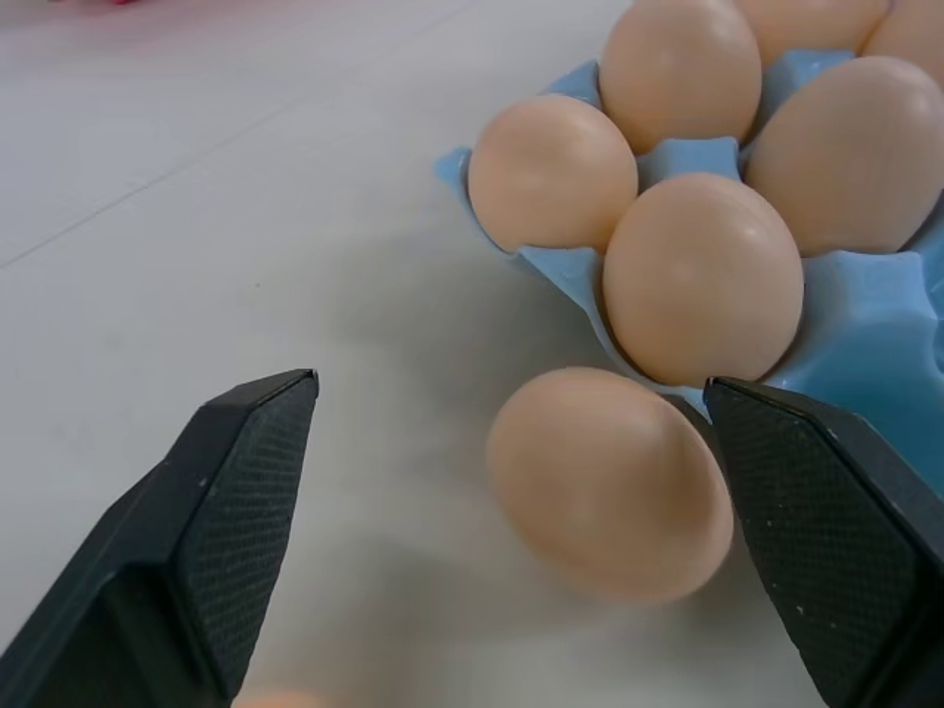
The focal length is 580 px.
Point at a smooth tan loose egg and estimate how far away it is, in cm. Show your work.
Location: (611, 483)
Endpoints: (509, 398), (714, 571)
Size in pixels = √((714 − 509)² + (571 − 398)²) = 268 px
True size ≈ 4.8 cm
Depth = focal length × true size ÷ size in pixels = 580 × 4.8 ÷ 268 = 10.4 cm
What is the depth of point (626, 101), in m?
0.146
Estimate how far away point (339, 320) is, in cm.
16.5
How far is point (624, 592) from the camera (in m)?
0.097
